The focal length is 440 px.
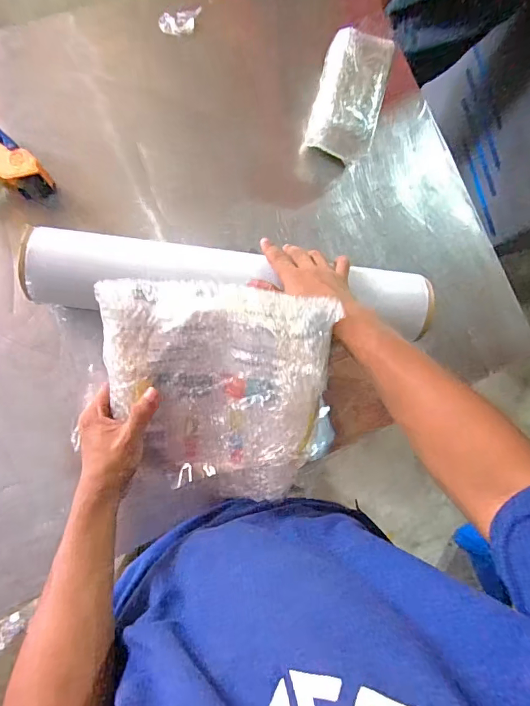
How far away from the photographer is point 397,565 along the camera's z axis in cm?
37.0

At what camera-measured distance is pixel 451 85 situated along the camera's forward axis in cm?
114.4

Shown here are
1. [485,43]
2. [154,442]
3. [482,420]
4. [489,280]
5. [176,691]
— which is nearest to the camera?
[176,691]

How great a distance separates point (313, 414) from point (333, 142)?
393 mm

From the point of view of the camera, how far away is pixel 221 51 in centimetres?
66.8

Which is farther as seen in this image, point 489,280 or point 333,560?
point 489,280

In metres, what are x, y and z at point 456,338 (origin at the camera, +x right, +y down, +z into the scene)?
(0.302, -0.023, 0.696)

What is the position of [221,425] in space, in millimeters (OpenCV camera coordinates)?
(-49, 81, 489)

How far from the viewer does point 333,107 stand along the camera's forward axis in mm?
607

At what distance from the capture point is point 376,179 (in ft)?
2.26

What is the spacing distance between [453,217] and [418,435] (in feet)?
1.45

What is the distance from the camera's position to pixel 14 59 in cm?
63.3

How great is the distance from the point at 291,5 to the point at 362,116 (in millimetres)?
262

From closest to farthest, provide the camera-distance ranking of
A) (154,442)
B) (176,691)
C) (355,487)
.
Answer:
(176,691)
(154,442)
(355,487)

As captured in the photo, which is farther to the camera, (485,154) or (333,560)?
(485,154)

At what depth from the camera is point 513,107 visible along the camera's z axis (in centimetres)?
103.7

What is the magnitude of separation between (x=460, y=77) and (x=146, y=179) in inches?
35.88

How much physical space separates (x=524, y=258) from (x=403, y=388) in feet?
4.43

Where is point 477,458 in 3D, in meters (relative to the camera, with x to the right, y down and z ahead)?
(0.178, 0.089, 0.369)

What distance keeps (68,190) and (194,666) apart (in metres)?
0.62

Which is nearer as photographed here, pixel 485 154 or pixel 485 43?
pixel 485 43

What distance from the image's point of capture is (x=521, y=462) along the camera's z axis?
0.35 meters

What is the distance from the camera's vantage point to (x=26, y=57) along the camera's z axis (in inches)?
25.07
